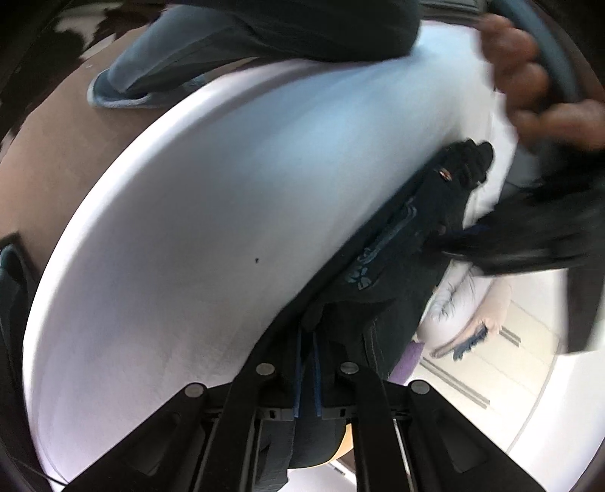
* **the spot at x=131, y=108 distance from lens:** 26.2 centimetres
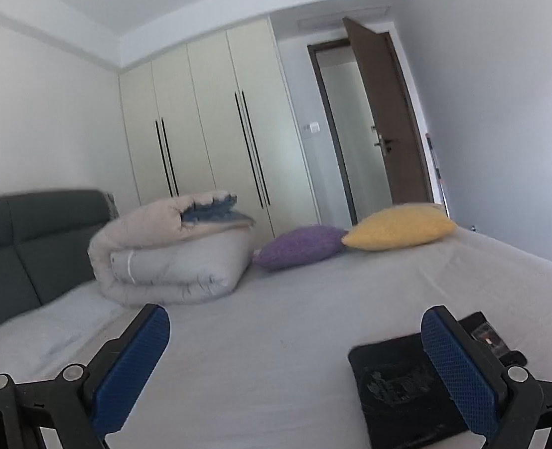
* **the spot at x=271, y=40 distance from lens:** 248.1 centimetres
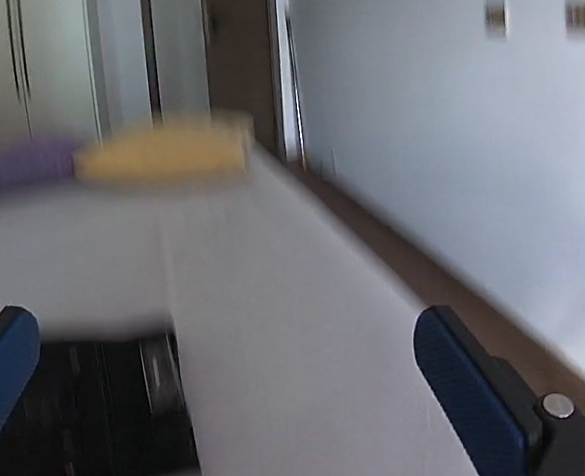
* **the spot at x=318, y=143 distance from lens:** 299.8 centimetres
